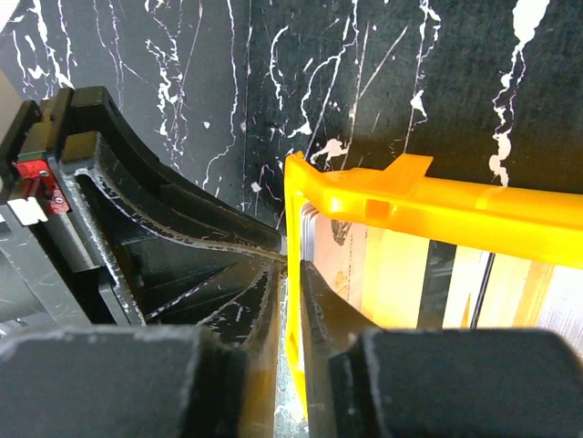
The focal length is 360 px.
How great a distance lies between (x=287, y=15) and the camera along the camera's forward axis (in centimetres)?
17.4

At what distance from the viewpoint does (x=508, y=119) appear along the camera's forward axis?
14.9 centimetres

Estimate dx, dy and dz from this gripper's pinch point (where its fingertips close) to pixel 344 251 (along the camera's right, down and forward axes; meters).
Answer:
(0.027, -0.005, 0.034)

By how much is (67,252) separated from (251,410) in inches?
3.74

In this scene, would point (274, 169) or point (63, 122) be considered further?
point (274, 169)

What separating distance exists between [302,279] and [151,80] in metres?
0.176

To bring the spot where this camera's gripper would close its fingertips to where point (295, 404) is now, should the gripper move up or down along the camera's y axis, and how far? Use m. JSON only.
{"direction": "down", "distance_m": 0.119}

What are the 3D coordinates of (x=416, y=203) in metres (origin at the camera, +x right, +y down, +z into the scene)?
(0.034, -0.005, 0.100)

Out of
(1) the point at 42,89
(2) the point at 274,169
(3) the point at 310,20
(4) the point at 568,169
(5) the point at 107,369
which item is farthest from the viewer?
(1) the point at 42,89

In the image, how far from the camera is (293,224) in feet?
0.512

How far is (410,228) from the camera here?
0.339 feet

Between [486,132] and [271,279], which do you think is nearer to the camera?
[271,279]

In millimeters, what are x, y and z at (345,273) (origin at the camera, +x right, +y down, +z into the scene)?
(27, 26, 188)

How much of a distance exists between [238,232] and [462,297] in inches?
4.54

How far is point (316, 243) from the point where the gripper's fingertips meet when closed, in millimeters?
16

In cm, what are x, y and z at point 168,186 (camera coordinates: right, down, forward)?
(-5.9, -1.7, 16.5)

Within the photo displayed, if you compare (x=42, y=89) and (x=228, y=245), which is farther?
(x=42, y=89)

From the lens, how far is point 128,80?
0.763 feet

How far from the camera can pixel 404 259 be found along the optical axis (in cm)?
17.7

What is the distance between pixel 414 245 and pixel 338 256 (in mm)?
37

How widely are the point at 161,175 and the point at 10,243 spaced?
0.068 meters

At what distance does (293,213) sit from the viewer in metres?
0.153

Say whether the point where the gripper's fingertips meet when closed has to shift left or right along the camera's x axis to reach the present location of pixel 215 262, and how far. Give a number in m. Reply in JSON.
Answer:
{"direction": "left", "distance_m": 0.035}

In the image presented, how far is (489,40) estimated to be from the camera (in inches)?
5.60

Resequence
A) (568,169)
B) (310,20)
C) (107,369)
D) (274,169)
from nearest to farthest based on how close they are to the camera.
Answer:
1. (107,369)
2. (568,169)
3. (310,20)
4. (274,169)

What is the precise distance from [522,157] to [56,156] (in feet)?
0.575

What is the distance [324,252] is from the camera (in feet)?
0.543
